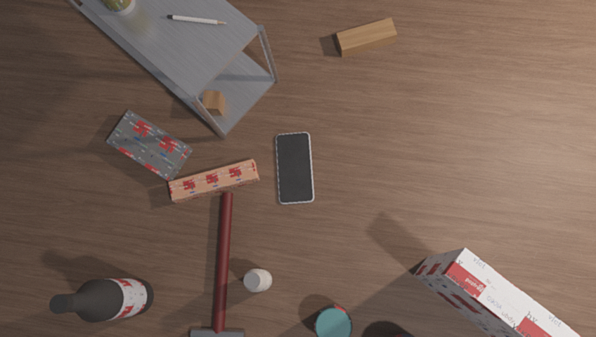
* **nearer of the phone seen at (294, 168) and the jar seen at (333, 322):** jar
* **estimated 3D distance, the jar seen at (333, 322) to the surface at (527, 161) (mm):** 544
* **depth reading for the surface at (150, 233) (mm):** 1070
